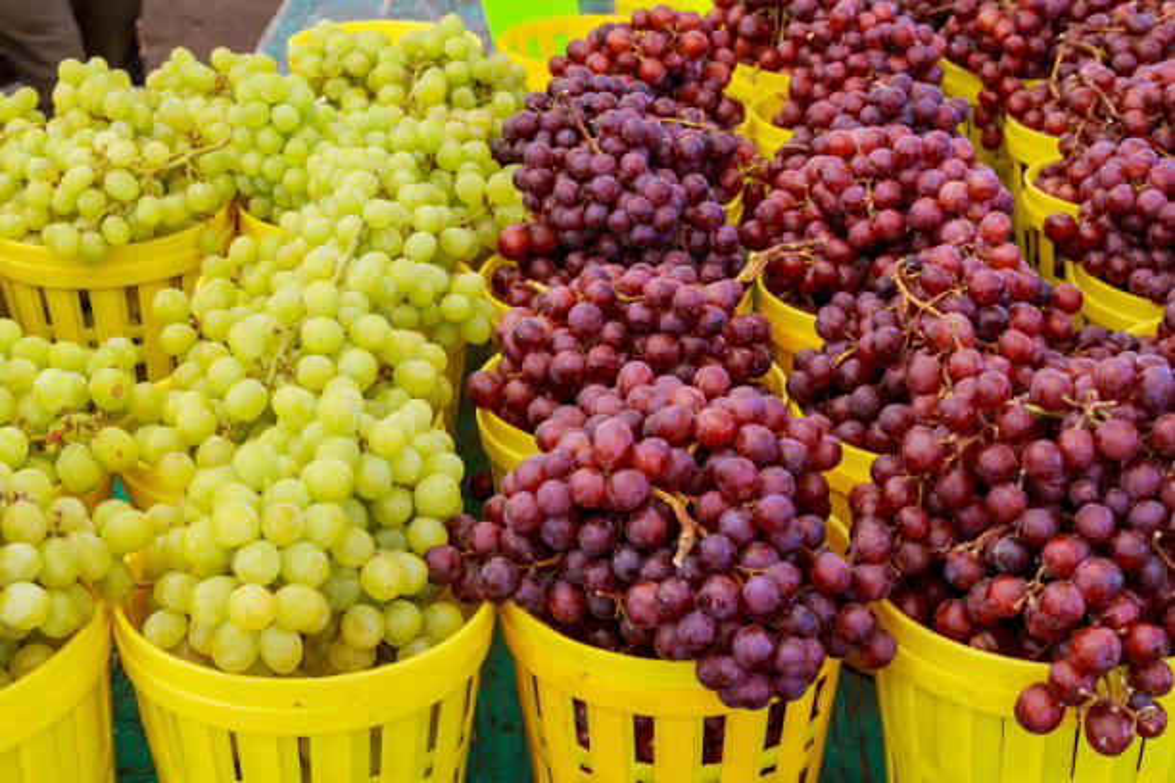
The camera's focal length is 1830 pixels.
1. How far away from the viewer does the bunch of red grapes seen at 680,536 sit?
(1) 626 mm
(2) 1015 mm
2
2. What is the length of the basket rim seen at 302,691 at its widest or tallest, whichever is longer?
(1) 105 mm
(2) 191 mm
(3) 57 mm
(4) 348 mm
2
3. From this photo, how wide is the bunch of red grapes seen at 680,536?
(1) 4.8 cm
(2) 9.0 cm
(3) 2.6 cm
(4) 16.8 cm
4
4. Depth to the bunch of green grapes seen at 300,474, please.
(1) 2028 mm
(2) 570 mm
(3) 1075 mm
3
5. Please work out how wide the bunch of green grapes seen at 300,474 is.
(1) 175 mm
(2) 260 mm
1
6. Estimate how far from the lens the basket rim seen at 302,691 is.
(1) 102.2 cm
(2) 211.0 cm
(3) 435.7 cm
1
